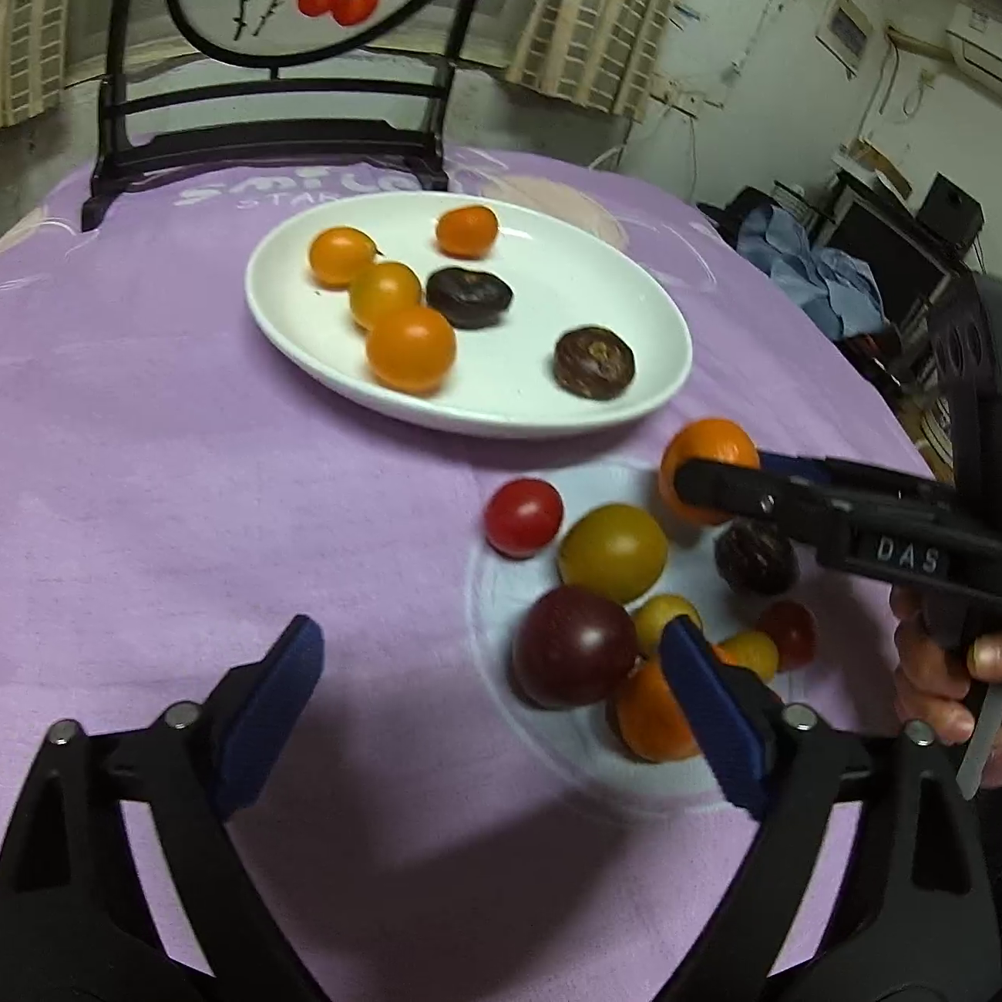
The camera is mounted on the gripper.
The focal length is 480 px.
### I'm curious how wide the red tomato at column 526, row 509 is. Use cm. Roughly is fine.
Probably around 3 centimeters.

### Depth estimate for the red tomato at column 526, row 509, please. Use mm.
Its depth is about 166 millimeters.

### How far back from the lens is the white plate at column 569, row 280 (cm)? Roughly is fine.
32 centimeters, roughly.

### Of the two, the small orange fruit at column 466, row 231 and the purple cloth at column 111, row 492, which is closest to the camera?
The purple cloth is the nearer one.

